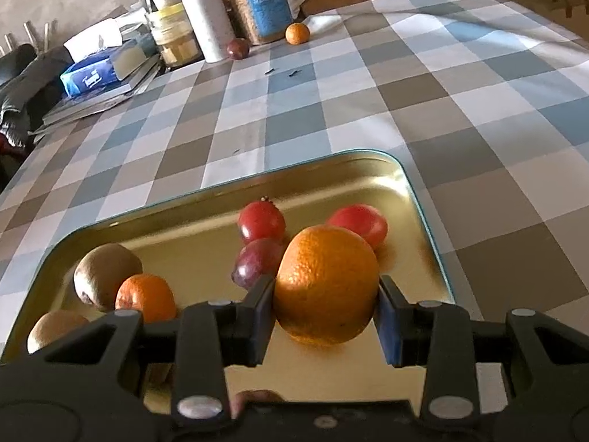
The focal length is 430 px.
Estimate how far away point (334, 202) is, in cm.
31.3
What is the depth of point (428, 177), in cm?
31.5
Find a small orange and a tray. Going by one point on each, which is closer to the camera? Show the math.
Small orange: pixel (328, 276), depth ≈ 11.6 cm
Tray: pixel (184, 240), depth ≈ 32.1 cm
Comparison: 11.6 < 32.1
Answer: small orange
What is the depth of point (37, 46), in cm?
163.7
